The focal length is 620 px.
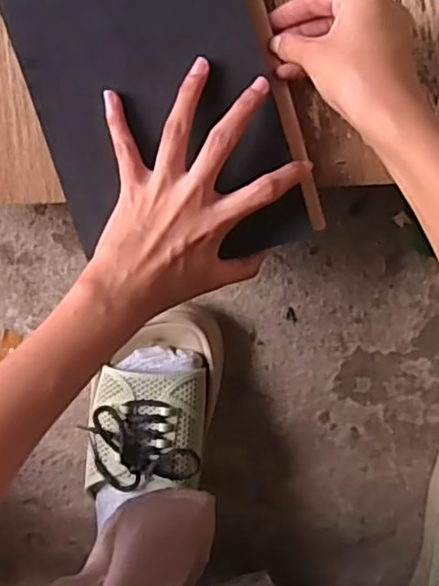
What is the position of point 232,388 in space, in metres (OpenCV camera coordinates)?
(0.011, 0.079, 0.543)

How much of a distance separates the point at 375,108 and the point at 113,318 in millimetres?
188

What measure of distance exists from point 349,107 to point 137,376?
272mm

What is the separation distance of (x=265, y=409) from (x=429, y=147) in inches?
12.19

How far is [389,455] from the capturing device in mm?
555

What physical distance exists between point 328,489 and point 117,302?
29.9 centimetres

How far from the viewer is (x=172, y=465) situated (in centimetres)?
48.0

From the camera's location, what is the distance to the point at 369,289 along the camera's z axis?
1.701 feet

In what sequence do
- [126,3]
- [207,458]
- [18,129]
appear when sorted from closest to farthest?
[126,3], [18,129], [207,458]

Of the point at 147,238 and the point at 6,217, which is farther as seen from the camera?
the point at 6,217

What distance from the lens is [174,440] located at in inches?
19.12

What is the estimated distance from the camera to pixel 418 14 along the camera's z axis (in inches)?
15.70

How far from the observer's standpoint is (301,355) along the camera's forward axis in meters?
0.534

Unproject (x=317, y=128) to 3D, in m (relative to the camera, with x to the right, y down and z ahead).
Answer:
(0.066, -0.114, 0.420)

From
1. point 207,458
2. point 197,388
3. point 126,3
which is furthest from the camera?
point 207,458

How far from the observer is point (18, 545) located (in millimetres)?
593

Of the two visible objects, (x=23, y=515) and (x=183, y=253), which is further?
(x=23, y=515)

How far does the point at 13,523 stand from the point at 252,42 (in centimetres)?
47.1

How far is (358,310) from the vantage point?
52.2 centimetres

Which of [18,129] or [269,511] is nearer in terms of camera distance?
[18,129]

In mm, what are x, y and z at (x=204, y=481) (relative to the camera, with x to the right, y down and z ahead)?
(-14, 160, 556)

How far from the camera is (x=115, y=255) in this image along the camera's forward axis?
14.97 inches

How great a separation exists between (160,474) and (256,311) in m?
0.148
